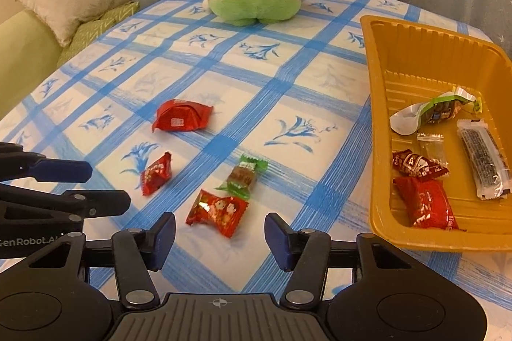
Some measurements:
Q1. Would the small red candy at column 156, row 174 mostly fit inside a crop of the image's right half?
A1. no

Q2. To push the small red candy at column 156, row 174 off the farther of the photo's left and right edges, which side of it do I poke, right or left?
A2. left

